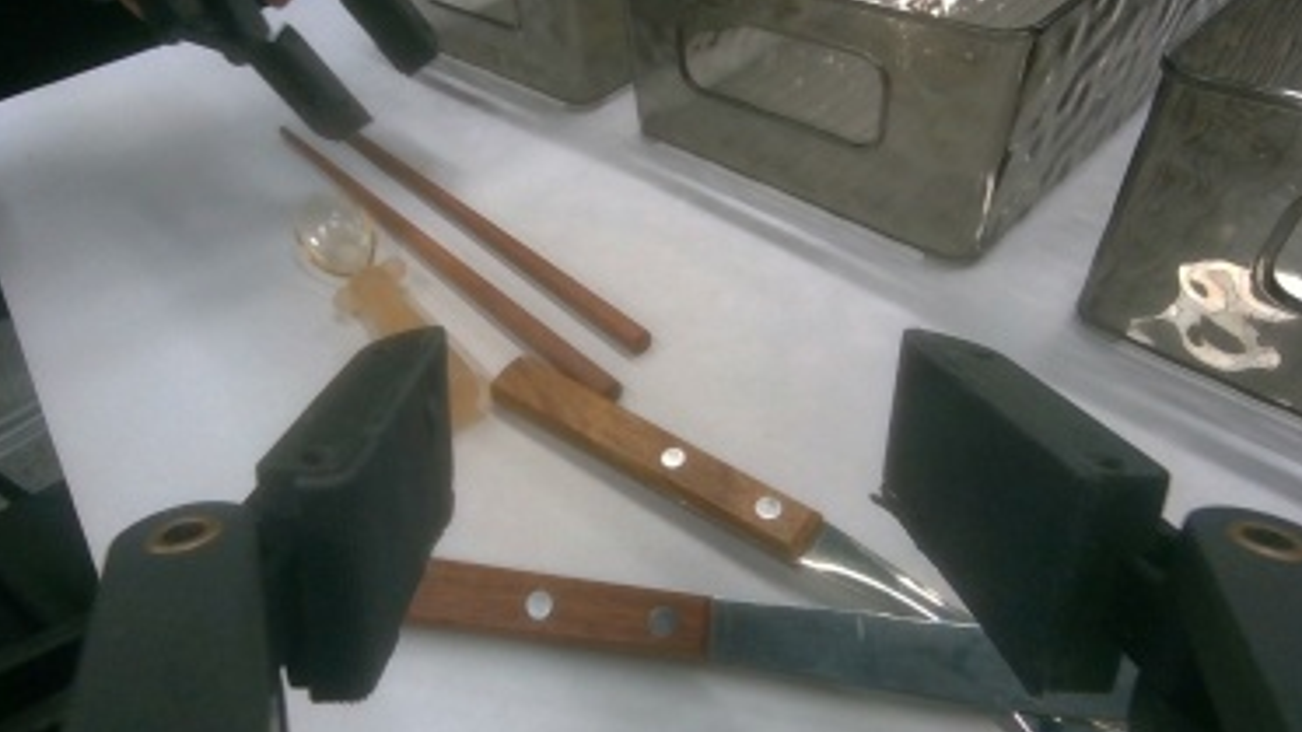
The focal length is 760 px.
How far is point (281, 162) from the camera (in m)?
0.350
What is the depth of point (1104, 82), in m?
0.240
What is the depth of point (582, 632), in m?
0.160
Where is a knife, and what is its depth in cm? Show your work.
Position in the image: (862, 649)
Endpoints: (763, 669), (773, 607)
Apparent size = √((773 − 763)² + (669 − 607)²) = 63 px
Actual size ≈ 1.2 cm
Distance = focal length × actual size ÷ apparent size = 760 × 1.2 ÷ 63 = 14.5 cm
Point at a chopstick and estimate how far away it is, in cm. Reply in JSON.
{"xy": [589, 306], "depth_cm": 24.6}
